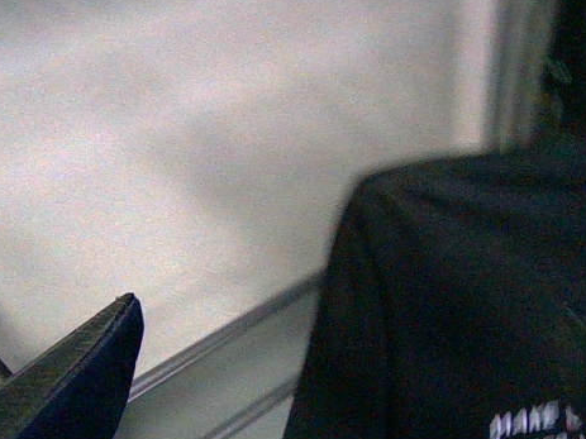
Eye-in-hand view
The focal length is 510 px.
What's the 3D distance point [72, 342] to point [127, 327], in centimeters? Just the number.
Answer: 1.1
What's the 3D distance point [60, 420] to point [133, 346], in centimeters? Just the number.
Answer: 2.4
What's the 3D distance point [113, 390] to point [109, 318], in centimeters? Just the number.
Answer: 1.2
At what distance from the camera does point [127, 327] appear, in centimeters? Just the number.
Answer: 9.2
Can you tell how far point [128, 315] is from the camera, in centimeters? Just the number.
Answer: 9.3
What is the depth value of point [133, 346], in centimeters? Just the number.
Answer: 9.6
